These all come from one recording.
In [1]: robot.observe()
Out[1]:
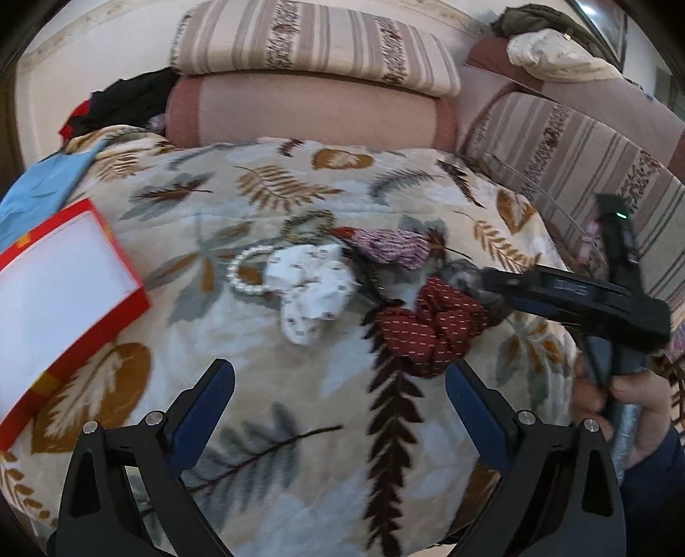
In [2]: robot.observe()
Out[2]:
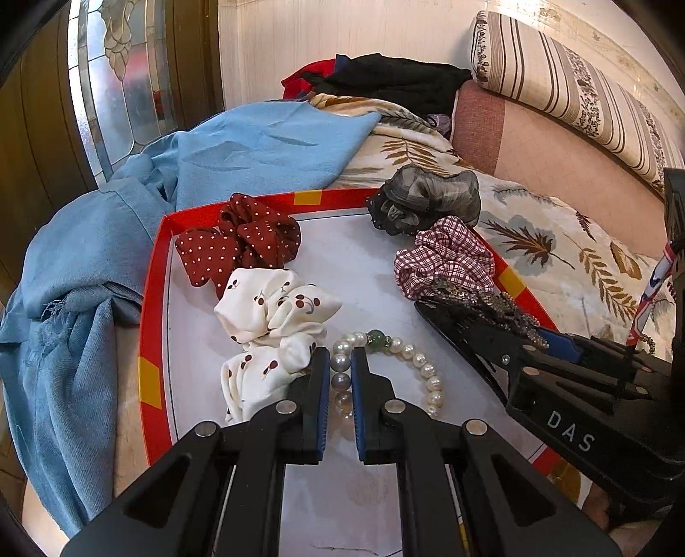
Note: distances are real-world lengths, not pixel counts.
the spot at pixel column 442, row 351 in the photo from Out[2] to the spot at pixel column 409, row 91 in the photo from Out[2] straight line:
626 mm
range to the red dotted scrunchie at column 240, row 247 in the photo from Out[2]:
152 mm
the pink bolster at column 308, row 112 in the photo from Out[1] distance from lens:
530 mm
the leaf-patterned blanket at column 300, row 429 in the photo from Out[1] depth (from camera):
162 mm
